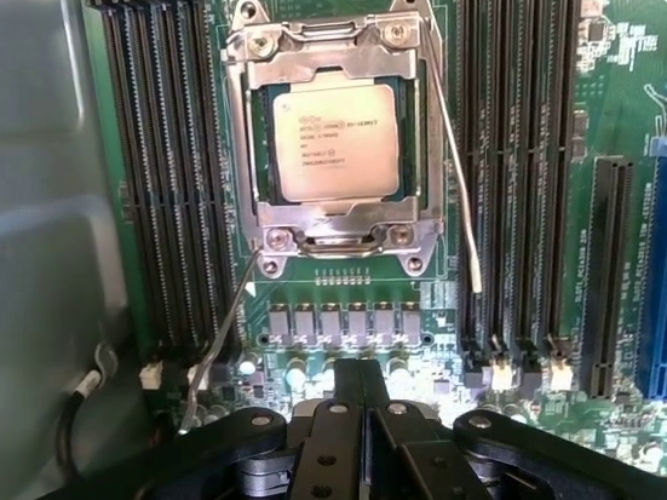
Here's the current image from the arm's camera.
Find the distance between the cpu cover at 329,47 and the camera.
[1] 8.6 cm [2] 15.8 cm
2
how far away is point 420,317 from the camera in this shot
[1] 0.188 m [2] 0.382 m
1
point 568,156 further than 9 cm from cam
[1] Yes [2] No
1
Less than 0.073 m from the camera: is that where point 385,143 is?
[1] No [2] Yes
1
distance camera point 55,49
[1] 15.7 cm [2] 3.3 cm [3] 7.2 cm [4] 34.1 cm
1
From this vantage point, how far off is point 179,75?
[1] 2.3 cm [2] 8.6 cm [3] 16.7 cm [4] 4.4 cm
3
